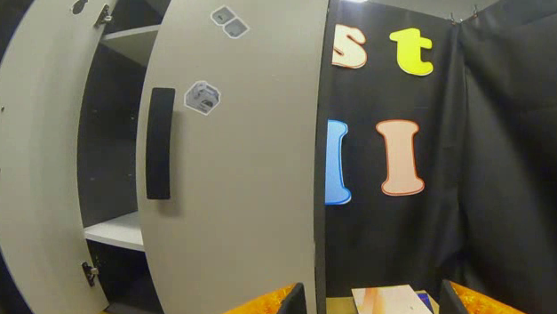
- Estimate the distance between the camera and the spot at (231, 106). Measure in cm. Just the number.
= 40.6
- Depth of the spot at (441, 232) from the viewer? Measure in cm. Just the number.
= 92.4
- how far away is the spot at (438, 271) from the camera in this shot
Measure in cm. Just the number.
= 90.3
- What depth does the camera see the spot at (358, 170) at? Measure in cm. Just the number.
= 94.0
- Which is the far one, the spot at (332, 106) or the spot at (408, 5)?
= spot at (408, 5)
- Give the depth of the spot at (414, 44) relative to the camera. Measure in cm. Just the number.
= 104.5
